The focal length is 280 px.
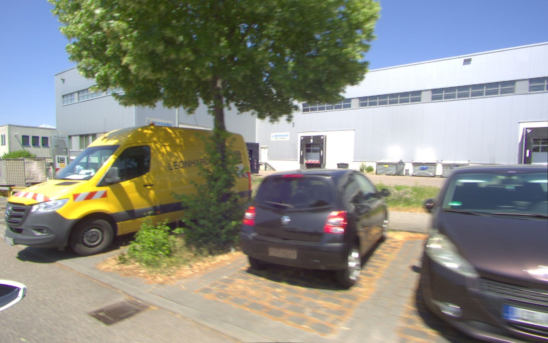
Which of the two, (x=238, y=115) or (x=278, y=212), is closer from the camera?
(x=278, y=212)

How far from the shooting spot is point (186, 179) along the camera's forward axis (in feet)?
23.4

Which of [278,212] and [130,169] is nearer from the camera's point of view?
[278,212]

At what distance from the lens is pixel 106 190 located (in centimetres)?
549

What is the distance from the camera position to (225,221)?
589 cm

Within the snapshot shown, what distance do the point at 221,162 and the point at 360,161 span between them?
95.5ft

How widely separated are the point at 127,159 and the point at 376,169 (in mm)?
29531

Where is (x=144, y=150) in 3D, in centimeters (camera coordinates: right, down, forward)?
(-300, -59, 648)

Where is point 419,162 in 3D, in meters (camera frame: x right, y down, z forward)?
(13.69, -1.31, 26.44)

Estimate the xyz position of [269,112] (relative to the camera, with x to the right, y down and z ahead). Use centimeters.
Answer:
(-12, -140, 637)

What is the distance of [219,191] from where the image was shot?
5.68 metres

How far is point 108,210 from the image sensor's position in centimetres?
555

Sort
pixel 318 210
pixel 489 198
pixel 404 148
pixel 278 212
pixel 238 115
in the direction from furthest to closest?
pixel 404 148 → pixel 238 115 → pixel 489 198 → pixel 278 212 → pixel 318 210

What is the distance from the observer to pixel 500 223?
2543mm

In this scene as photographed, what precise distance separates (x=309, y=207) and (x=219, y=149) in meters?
3.04

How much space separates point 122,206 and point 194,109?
2571 millimetres

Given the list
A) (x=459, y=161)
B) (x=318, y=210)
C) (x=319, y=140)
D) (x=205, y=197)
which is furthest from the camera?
(x=319, y=140)

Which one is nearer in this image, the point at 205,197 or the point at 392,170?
the point at 205,197

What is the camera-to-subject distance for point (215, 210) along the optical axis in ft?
17.8

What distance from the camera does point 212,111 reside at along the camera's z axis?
5.65 metres

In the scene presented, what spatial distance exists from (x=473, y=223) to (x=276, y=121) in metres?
3.83

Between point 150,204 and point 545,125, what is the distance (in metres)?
31.4

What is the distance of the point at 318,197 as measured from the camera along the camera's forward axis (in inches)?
144
